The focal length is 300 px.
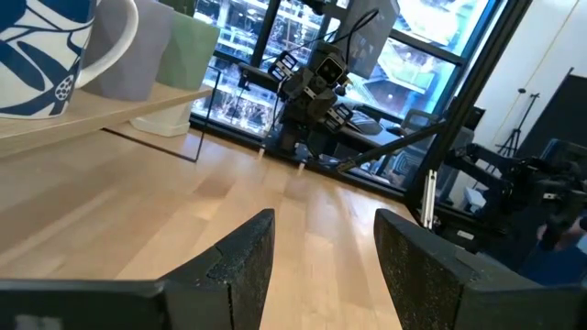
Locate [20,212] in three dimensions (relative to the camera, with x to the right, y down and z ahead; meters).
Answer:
(-0.293, 0.047, 0.312)

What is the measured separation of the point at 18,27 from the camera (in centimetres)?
16.2

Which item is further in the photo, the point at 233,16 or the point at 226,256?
the point at 233,16

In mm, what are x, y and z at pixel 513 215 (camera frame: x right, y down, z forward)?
(573, 127, 777)

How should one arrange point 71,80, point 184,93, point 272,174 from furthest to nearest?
point 272,174, point 184,93, point 71,80

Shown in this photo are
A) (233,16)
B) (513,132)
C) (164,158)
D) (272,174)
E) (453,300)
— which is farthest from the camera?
(513,132)

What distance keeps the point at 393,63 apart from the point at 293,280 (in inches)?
139.28

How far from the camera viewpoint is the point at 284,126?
74.9 cm

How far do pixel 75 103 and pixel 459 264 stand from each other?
11.50 inches

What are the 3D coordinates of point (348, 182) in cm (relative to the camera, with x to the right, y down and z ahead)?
(13.9, 3.9, 78.4)

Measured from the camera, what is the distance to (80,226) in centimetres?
32.3

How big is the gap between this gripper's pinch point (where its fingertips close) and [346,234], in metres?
0.433

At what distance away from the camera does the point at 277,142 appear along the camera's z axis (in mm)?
777

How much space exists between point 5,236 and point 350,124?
1.081 meters

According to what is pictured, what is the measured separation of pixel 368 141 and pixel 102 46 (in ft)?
3.267

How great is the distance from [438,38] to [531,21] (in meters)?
0.828

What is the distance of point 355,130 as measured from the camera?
1186 millimetres

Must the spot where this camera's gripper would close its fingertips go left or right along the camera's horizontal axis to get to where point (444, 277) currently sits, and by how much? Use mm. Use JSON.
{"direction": "right", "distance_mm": 22}

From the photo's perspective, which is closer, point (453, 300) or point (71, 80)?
point (453, 300)

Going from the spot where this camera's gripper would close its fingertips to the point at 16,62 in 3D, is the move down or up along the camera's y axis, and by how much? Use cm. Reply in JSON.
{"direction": "up", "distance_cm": 8.0}

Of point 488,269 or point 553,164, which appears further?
point 553,164

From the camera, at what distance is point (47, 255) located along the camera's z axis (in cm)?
27.7

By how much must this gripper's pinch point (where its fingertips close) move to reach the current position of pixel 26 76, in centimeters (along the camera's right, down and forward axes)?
(-17.1, -7.4, 6.6)

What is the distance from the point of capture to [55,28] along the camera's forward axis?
0.573 feet

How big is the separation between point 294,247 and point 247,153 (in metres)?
0.351

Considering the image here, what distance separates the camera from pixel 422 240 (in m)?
0.078

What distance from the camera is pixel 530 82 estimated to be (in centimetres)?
300.0
